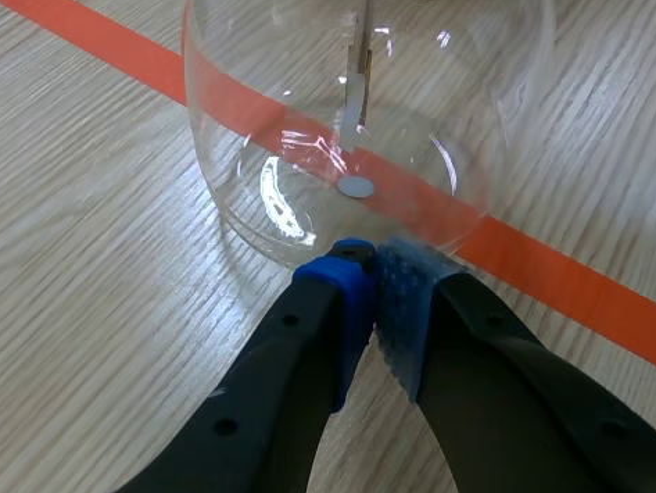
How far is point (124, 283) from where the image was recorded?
0.543ft

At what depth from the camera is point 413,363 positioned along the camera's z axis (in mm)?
132

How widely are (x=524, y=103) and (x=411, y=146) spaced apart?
0.053 meters

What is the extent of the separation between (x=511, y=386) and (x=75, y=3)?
236mm

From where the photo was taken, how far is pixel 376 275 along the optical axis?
0.478 ft

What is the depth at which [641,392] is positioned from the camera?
151mm

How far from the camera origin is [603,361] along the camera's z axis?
15.6 centimetres

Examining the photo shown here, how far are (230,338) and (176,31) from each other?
0.455 ft

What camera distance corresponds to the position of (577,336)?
160mm

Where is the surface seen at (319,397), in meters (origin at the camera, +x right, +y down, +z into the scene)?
(-0.002, 0.032, 0.115)

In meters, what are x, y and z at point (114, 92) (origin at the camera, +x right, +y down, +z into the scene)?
(-0.081, -0.059, 0.206)

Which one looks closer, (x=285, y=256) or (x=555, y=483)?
(x=555, y=483)

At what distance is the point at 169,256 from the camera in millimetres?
171

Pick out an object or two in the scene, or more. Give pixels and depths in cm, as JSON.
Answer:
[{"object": "flask", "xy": [303, 78], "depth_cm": 20.9}]

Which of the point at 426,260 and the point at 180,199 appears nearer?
the point at 426,260

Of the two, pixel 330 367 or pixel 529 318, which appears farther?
pixel 529 318

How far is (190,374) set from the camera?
0.499 ft

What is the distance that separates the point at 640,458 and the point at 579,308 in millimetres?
98
